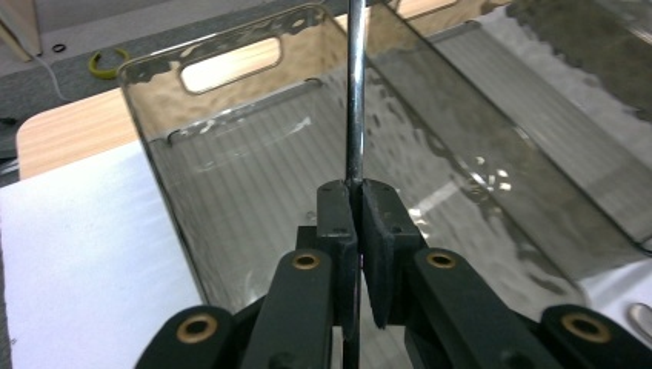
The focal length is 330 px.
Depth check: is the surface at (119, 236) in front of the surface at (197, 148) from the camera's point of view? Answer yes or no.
Yes

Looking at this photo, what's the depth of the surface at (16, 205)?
25.3 cm

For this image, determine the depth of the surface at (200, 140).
28.4 cm

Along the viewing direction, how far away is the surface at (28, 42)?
126.2 cm

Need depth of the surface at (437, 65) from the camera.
23.7 cm

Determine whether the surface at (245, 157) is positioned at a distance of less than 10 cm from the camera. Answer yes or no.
No

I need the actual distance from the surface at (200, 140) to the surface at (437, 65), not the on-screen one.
19.8 cm

